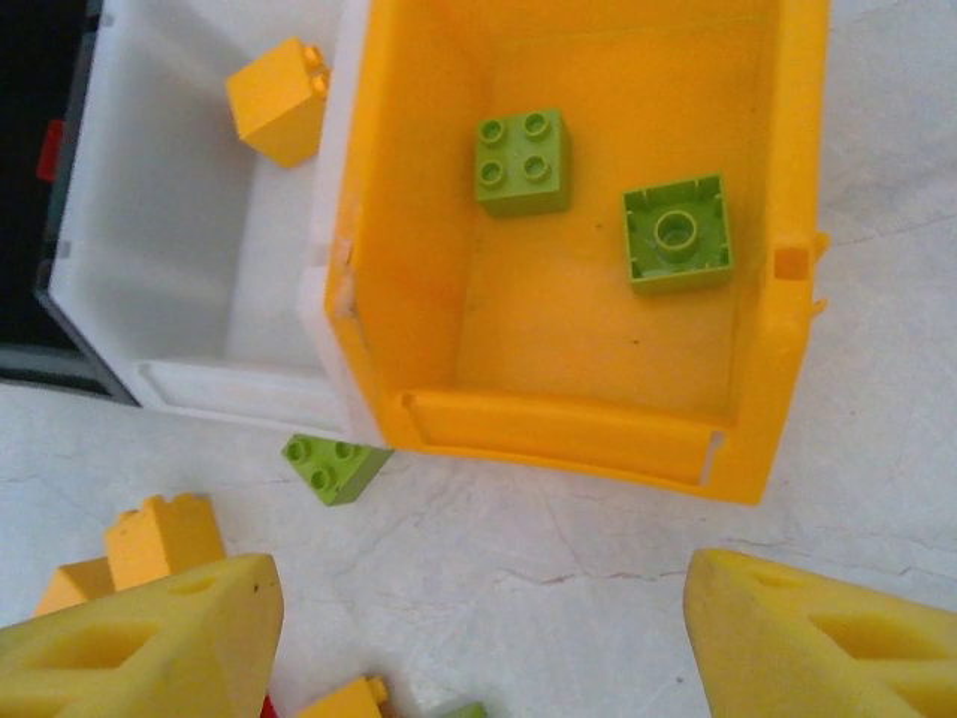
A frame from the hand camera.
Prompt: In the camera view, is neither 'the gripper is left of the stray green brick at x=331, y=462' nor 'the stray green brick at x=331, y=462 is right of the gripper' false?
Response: no

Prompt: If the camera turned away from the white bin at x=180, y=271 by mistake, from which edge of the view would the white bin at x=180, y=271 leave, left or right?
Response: left

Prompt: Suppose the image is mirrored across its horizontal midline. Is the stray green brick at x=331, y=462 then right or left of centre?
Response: left

